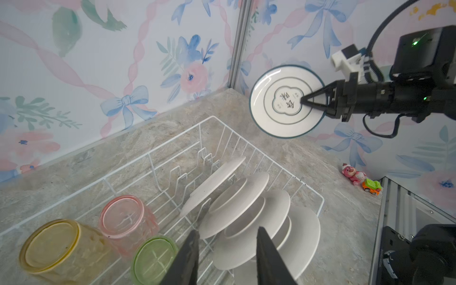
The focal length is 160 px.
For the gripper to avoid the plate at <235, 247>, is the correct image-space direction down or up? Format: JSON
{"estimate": "up"}
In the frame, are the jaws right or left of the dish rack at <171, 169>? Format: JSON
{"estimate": "right"}
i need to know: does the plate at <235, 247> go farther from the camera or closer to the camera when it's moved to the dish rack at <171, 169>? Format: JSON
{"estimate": "farther"}
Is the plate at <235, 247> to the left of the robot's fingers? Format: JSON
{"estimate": false}
